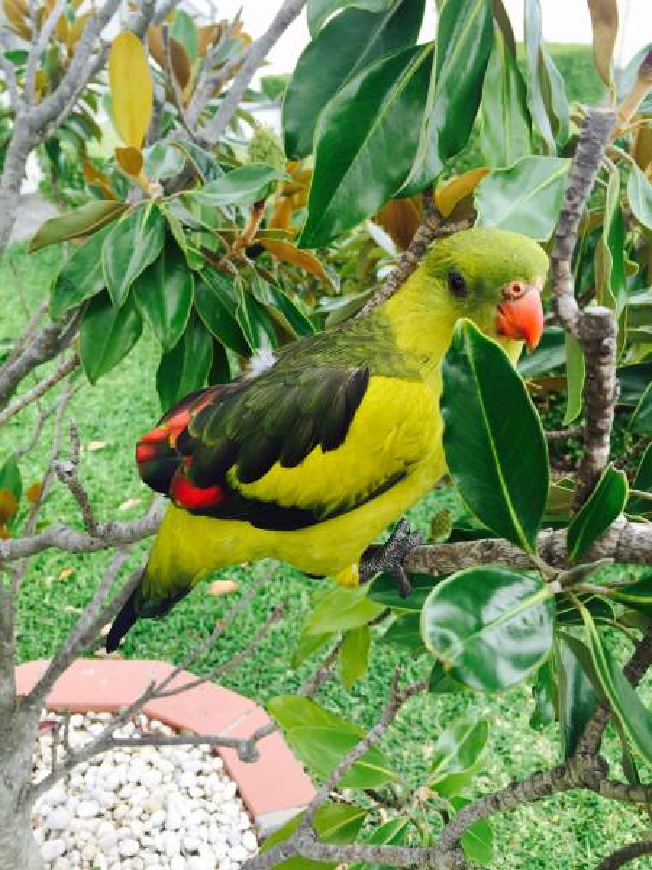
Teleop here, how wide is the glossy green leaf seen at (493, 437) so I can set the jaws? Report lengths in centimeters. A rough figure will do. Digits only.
5
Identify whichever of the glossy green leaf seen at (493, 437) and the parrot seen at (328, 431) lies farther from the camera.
parrot
